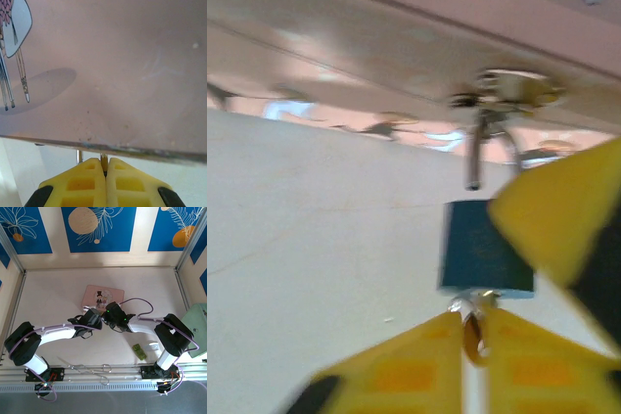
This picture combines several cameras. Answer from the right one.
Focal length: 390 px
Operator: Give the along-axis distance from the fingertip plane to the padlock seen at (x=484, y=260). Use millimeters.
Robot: Close to 6 millimeters.
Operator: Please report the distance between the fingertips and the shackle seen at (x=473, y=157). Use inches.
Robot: I estimate 1.8 inches.
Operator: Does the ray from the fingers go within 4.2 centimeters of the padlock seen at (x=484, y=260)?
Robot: yes
